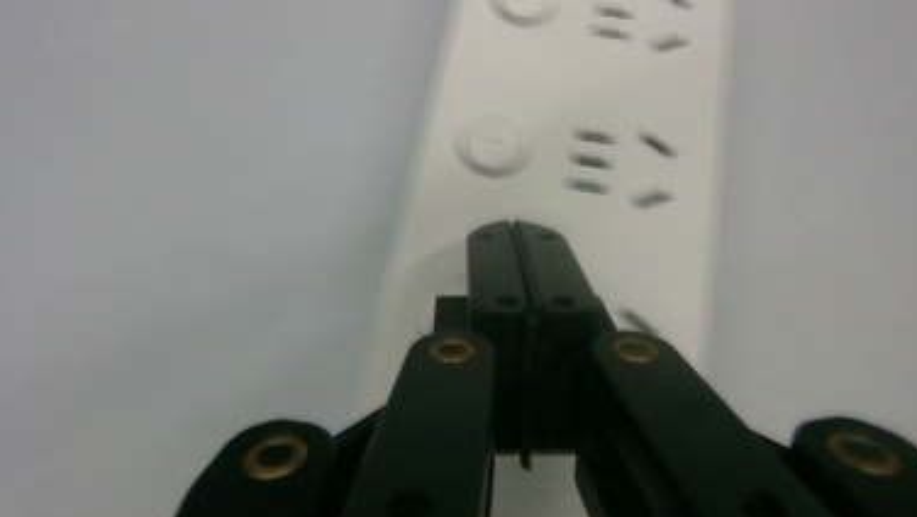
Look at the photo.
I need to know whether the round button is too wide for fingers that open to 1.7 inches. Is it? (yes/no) No.
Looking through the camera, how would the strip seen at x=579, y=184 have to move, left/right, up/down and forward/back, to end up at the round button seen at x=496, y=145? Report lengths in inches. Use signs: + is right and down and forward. -0.7, -0.5, 0.4
